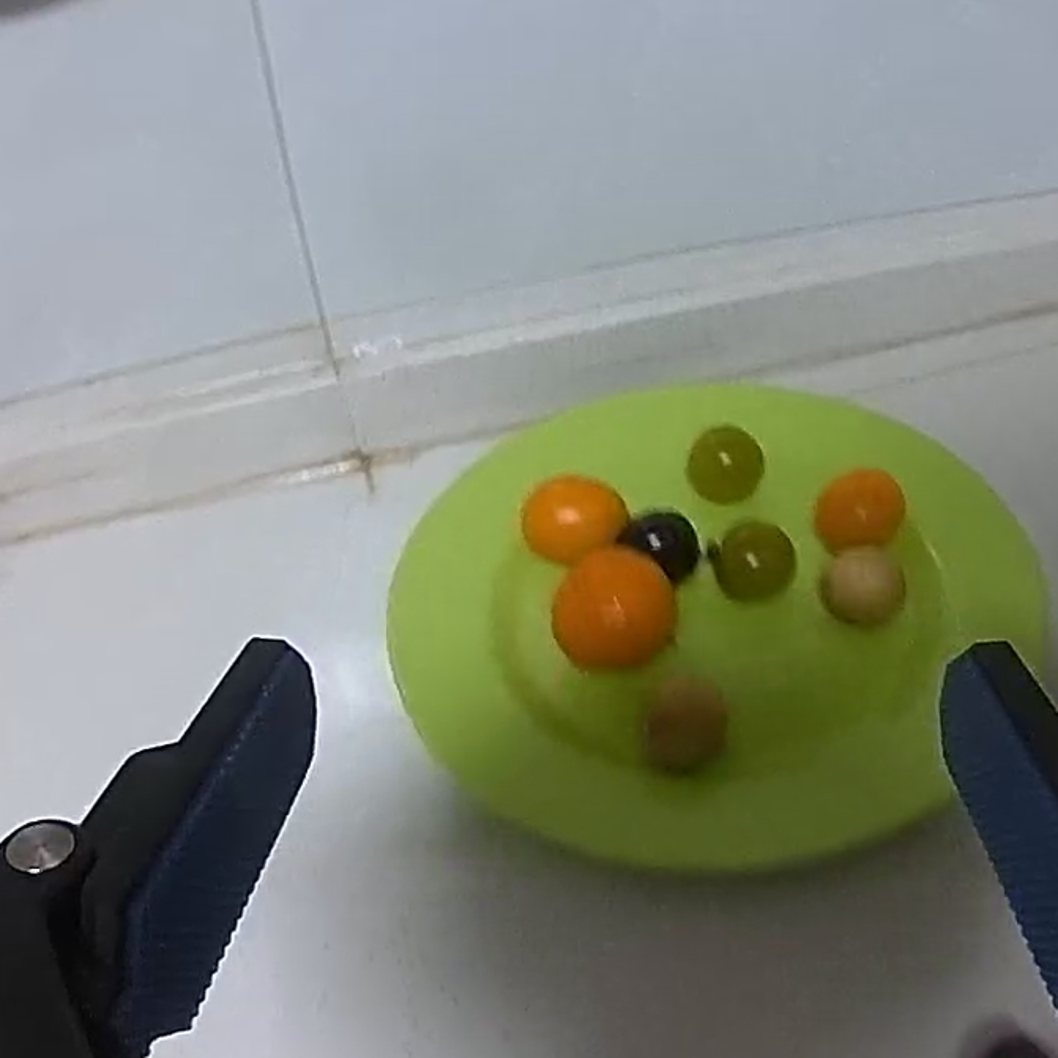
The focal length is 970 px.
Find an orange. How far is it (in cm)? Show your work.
Position in the image: (617, 596)
Edges: (552, 607), (675, 607)
Apparent span = 675 − 552 = 123 px
Real span ≈ 3.7 cm
Distance from the camera = focal length × real span / apparent span = 970 × 3.7 / 123 = 29.2 cm
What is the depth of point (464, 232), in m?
0.382
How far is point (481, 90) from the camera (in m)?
0.352
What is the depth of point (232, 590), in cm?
34.7
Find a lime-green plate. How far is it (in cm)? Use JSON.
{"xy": [836, 760], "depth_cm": 26.1}
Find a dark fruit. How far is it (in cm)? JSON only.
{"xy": [659, 533], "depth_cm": 32.0}
